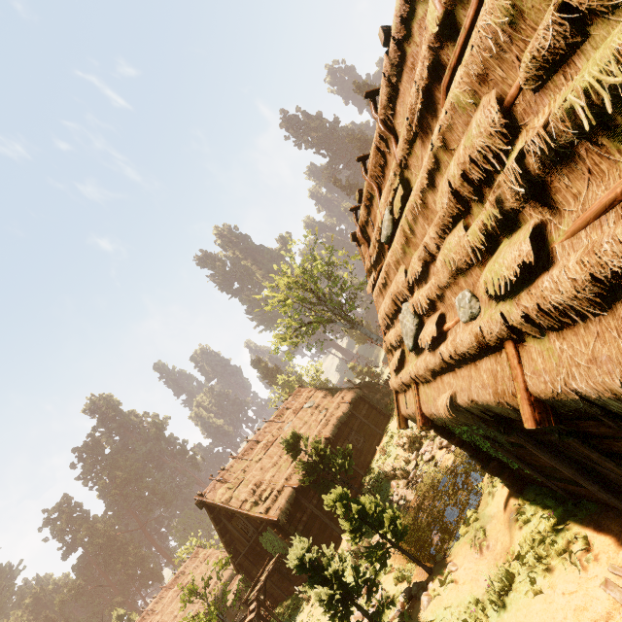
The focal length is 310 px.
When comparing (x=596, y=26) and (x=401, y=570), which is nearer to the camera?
(x=596, y=26)

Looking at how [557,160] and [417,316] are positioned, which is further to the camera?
[417,316]

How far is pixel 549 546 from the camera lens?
6.24 metres

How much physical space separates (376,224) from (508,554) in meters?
8.48

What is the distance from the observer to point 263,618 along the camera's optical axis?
15562mm

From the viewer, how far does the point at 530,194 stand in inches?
118

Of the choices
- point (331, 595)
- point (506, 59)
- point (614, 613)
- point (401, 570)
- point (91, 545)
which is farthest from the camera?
point (91, 545)

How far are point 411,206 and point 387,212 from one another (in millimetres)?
1294

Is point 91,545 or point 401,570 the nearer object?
point 401,570

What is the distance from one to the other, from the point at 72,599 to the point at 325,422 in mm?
66893

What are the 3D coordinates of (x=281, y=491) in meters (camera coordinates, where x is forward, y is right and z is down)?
(17.97, -1.71, 10.42)

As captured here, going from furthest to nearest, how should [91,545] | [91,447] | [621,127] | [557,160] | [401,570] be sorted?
[91,447]
[91,545]
[401,570]
[557,160]
[621,127]

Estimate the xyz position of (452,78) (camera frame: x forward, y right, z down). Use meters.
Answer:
(3.97, 1.80, -2.97)

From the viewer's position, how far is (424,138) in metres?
5.10

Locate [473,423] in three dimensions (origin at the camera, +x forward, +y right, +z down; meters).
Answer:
(5.64, 2.95, 2.04)

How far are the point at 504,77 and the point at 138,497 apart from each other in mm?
81058

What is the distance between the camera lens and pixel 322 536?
16.8 metres

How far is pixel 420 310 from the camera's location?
5.96 metres

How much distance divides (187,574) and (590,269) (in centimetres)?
4263

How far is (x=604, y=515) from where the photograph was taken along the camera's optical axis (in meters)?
5.76

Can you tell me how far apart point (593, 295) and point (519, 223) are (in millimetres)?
1135

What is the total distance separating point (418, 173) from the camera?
5516 millimetres

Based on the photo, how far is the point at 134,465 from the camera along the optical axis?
68.0 meters
